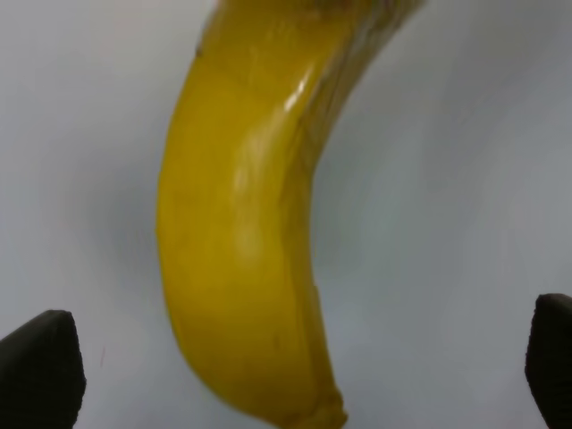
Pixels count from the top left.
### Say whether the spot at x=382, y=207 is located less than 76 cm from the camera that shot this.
Yes.

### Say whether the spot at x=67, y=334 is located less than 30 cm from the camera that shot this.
Yes.

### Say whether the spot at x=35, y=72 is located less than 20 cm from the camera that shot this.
No.

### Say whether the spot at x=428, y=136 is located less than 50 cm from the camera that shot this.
Yes.

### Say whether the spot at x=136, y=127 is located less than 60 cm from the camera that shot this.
Yes.

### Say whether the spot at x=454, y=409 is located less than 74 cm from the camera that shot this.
Yes.

